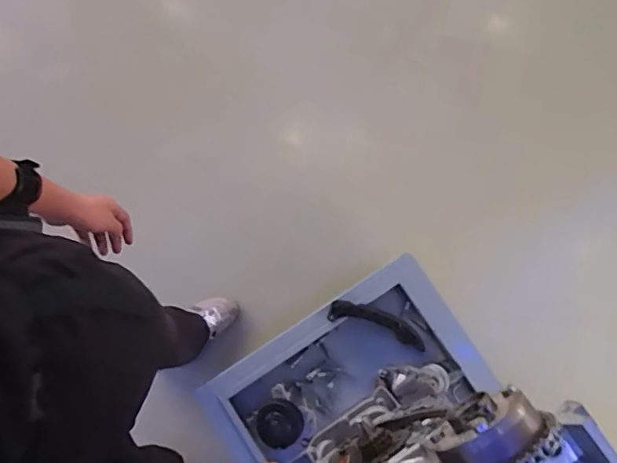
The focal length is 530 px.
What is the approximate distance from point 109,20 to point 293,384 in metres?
1.32

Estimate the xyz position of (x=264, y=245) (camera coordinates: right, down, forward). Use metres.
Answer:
(-0.158, 0.050, 1.930)

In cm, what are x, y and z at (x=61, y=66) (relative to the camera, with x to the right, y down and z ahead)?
(-80.4, -53.8, 173.2)

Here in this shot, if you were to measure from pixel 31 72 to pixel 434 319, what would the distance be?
4.780ft

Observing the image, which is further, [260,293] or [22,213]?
[260,293]

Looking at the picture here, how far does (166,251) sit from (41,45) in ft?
2.53

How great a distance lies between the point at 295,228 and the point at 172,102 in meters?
0.62

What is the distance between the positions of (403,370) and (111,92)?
1.30m

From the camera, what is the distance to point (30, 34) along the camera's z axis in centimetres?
169.6

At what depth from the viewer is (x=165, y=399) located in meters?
1.24

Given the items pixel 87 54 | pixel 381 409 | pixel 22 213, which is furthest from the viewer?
pixel 87 54

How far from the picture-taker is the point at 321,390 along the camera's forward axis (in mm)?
1251

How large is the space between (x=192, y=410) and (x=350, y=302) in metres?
0.44

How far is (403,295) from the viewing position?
1.29 m

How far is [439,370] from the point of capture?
118.5cm

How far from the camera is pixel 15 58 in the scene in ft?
5.53

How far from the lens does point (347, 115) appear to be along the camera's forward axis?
213.6 cm

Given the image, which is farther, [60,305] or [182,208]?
[182,208]

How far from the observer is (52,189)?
667 millimetres

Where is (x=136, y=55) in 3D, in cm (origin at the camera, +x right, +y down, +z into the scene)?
(-57.8, -59.3, 179.1)

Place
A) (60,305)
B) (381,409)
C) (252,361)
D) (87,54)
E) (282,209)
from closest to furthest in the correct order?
(60,305), (381,409), (252,361), (87,54), (282,209)

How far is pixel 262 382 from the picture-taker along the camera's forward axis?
124.7 cm

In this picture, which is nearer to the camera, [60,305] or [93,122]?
[60,305]
